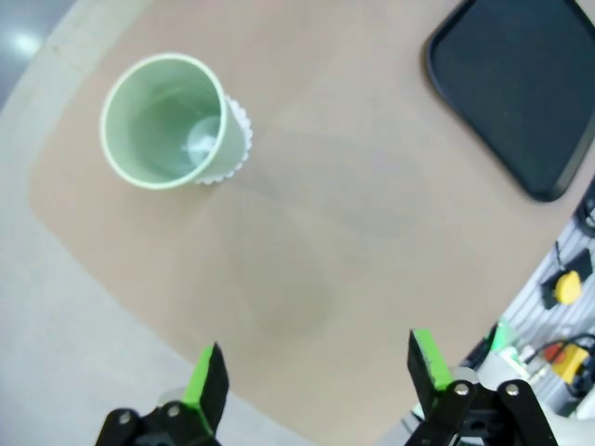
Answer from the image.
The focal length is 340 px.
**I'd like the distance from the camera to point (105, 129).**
19.6 centimetres

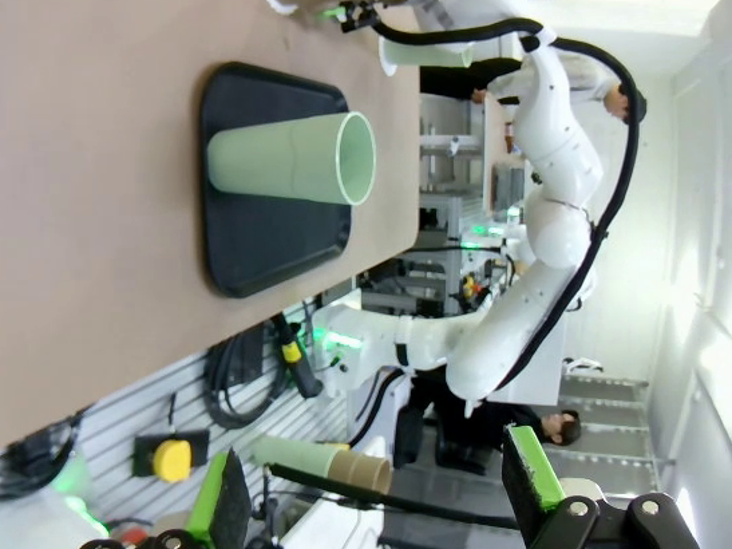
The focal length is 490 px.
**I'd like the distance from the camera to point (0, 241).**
27.9 centimetres

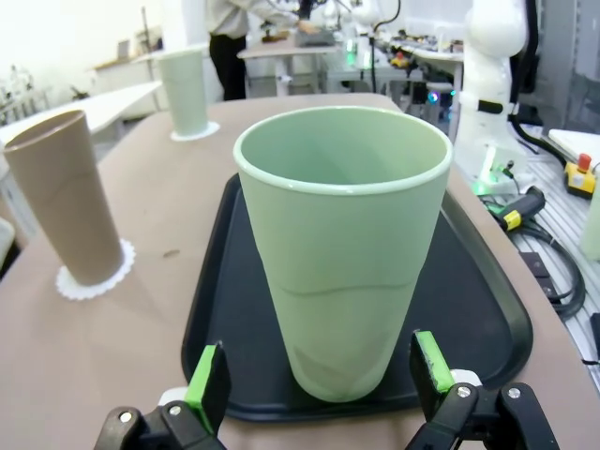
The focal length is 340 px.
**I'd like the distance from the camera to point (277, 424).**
19.2 centimetres

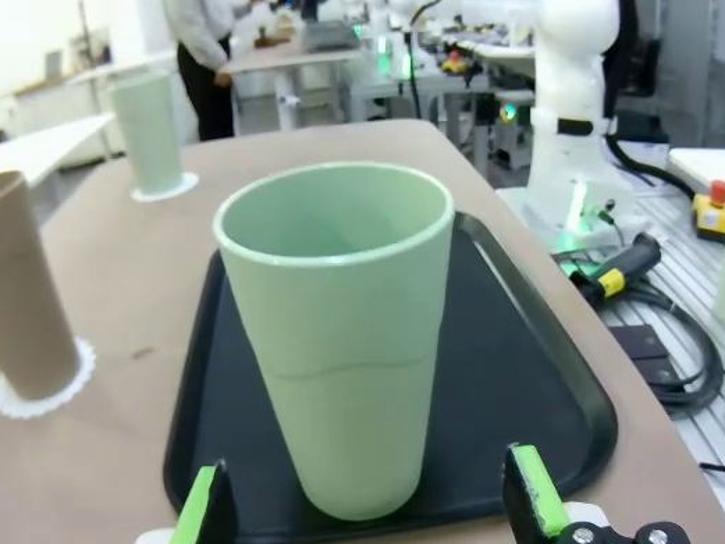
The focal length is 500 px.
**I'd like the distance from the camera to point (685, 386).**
47.6 centimetres

